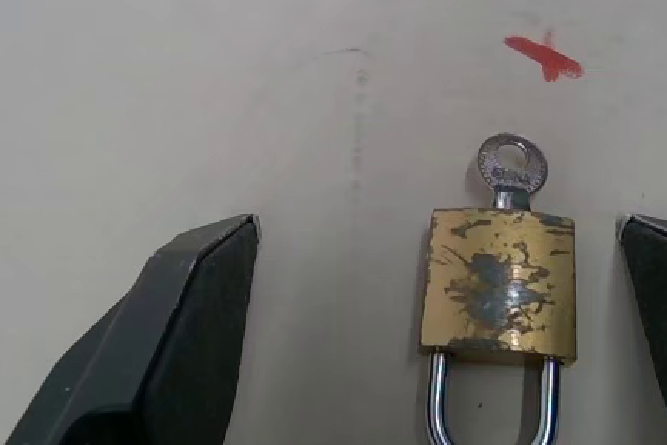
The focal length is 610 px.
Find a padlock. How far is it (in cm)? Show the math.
Position in the image: (502, 262)
Edge pixels: (424, 311), (575, 311)
Span in the image = 575 − 424 = 151 px
Physical span ≈ 2.3 cm
Depth = focal length × physical span / span in the image = 610 × 2.3 / 151 = 9.3 cm
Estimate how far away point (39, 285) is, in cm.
10.2
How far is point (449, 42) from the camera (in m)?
0.120
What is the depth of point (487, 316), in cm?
8.9
